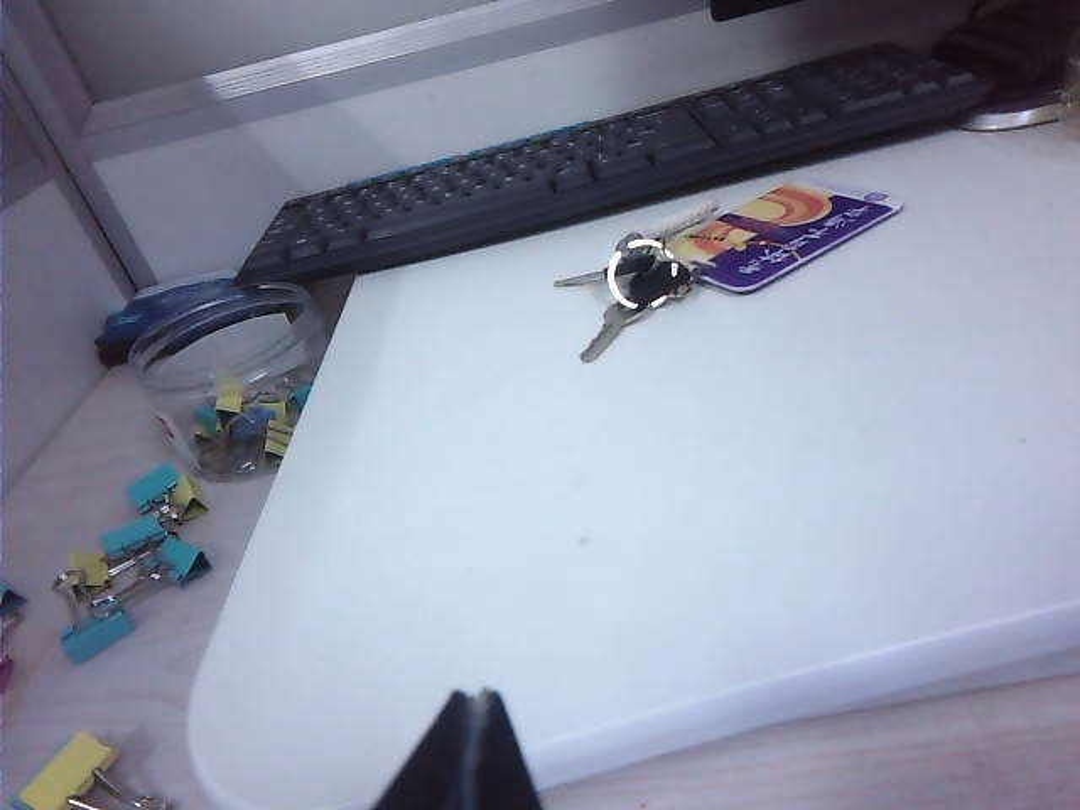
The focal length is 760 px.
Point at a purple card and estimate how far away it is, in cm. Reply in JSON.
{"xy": [793, 235], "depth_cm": 36.5}
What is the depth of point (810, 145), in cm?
42.9
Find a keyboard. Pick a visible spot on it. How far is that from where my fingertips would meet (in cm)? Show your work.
Where the fingertips would meet: pixel (479, 714), depth ≈ 9.5 cm
Keyboard: pixel (591, 161), depth ≈ 45.8 cm
Ahead = object depth − fingertip depth = 45.8 − 9.5 = 36.3 cm
Right of the fingertips ≈ 3.1 cm
Down from the fingertips ≈ -18.5 cm
Total distance = √(ahead² + right² + down²) = √(36.3² + 3.1² + (-18.5)²) = 40.9 cm
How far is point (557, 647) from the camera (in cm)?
20.8
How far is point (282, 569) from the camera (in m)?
0.257
